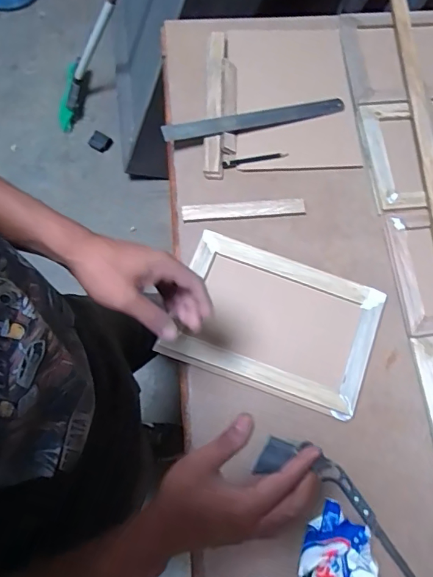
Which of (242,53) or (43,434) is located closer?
(43,434)

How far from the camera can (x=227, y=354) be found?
66.8cm

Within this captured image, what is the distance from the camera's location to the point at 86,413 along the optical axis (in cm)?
40.6

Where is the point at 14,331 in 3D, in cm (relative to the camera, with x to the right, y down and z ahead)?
(-14.8, 3.2, 34.8)

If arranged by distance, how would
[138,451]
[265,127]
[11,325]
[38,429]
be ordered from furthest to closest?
[265,127]
[138,451]
[38,429]
[11,325]

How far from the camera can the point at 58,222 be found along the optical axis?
1.459ft

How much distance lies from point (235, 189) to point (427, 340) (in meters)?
0.383

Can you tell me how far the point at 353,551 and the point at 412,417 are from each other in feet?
0.661

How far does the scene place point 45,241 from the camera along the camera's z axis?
0.441 meters

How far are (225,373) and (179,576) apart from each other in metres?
0.894

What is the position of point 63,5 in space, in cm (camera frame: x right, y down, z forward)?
(-60.5, -113.1, 190.0)

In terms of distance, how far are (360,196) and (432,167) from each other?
0.120 metres

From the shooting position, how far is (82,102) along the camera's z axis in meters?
1.715

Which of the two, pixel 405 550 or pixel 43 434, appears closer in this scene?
pixel 43 434

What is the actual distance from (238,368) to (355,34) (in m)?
0.656

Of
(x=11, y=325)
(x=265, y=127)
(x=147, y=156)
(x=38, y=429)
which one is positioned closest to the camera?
(x=11, y=325)

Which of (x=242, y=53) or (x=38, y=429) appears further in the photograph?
(x=242, y=53)

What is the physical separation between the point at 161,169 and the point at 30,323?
1.294m

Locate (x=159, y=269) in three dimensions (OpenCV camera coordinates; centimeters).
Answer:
(-5.6, -1.9, 46.6)

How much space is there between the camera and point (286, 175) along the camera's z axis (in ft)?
2.539

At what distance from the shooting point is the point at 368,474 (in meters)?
0.631

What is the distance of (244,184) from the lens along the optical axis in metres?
0.766

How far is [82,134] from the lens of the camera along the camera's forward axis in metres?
1.688
